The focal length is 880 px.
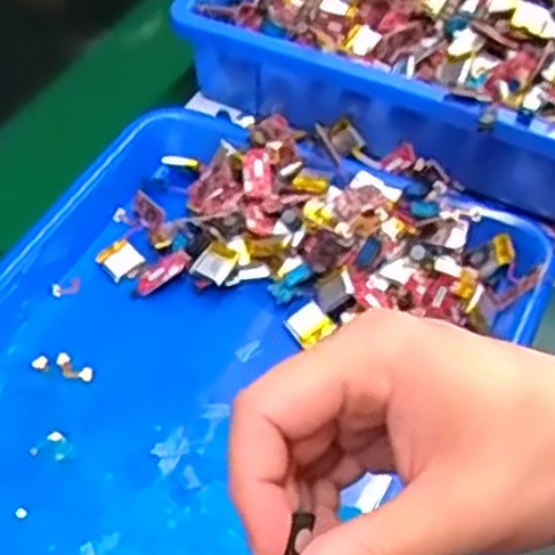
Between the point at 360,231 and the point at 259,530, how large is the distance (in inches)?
9.48

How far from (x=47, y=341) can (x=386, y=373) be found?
0.783ft

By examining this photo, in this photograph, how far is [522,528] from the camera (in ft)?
0.780

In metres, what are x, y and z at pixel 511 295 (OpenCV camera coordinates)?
(0.115, 0.010, 0.445)

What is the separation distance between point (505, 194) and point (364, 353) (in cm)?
29.3

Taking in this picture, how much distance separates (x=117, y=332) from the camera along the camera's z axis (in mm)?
435

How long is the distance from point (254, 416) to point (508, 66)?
34.2 centimetres

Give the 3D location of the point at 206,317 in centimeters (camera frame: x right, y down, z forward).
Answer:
(-3.6, 2.1, 44.5)

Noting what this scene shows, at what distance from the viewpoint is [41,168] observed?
5.438ft

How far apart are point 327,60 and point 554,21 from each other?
0.477 ft

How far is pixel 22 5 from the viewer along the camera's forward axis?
4.904ft

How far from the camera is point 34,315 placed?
17.39 inches

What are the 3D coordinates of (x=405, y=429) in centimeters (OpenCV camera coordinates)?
(3.5, 4.3, 24.5)

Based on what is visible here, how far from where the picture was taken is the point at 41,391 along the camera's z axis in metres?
0.411

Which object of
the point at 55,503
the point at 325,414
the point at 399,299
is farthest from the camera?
the point at 399,299

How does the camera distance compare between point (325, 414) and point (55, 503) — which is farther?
point (55, 503)

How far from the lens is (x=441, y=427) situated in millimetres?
239

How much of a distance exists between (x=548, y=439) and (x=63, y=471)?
224 mm

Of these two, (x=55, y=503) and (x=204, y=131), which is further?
(x=204, y=131)

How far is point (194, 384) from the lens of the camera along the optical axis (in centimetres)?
41.9

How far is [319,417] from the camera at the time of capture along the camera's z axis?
24.4 cm

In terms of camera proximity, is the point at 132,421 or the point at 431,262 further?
the point at 431,262

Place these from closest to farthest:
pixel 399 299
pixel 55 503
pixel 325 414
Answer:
pixel 325 414, pixel 55 503, pixel 399 299
